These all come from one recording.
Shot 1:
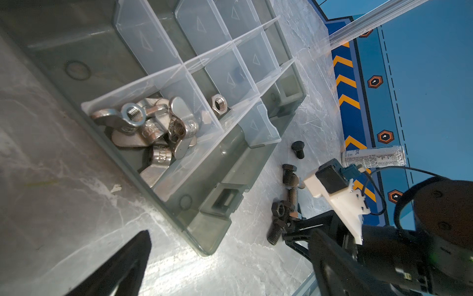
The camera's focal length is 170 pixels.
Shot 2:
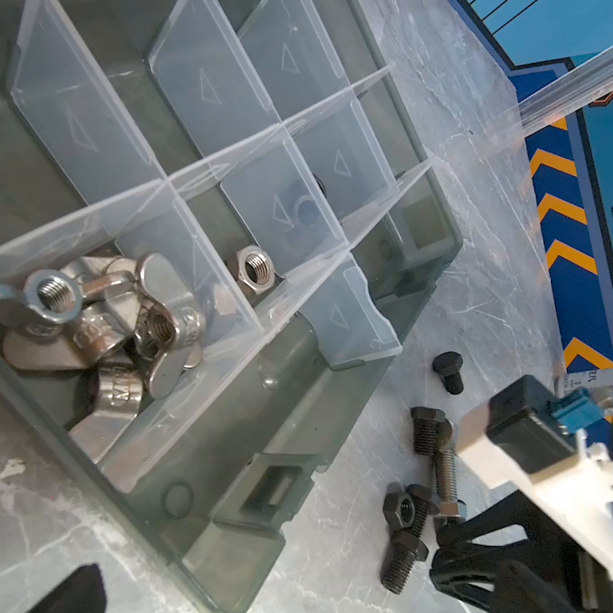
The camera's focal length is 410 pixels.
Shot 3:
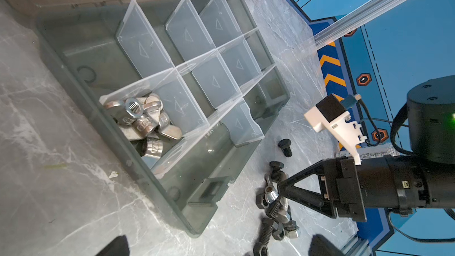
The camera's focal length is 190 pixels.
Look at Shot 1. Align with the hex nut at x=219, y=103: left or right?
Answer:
left
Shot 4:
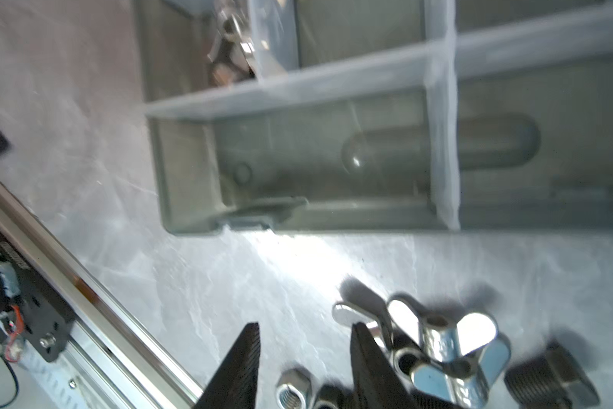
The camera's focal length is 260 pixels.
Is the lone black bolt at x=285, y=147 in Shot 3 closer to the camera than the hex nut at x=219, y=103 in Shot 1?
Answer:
No.
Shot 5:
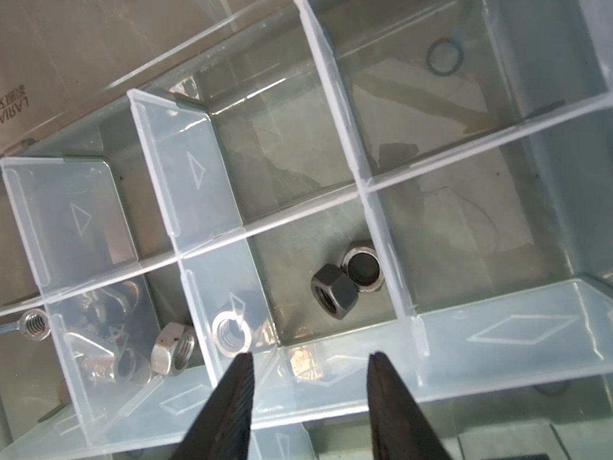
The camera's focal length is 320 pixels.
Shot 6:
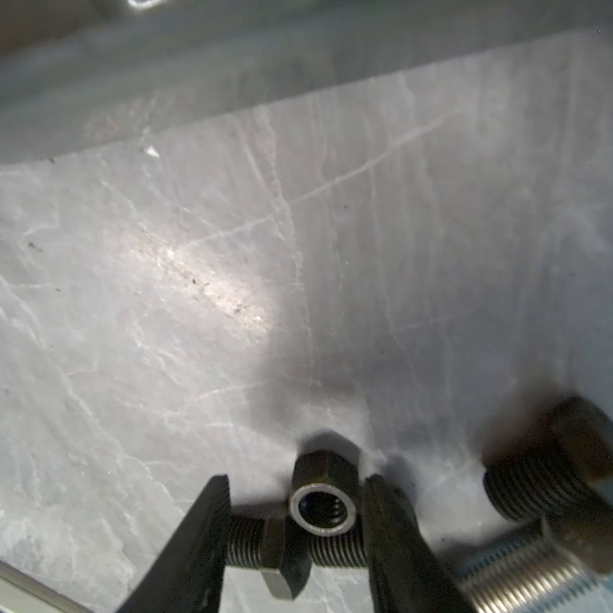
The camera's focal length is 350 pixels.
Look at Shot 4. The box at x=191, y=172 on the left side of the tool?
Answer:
Yes.
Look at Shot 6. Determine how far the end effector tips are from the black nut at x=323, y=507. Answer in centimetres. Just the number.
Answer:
1.9
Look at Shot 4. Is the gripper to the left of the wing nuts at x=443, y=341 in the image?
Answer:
Yes.
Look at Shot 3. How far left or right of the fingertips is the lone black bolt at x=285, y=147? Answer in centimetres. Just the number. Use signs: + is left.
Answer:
-13.7
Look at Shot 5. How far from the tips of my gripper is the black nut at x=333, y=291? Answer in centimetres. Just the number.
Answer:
4.9
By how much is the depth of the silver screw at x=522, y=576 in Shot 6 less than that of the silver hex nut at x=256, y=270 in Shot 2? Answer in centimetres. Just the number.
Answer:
12.1
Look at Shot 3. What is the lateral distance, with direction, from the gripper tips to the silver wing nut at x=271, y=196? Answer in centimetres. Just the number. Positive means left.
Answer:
-8.8
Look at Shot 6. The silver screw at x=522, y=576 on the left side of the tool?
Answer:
No.
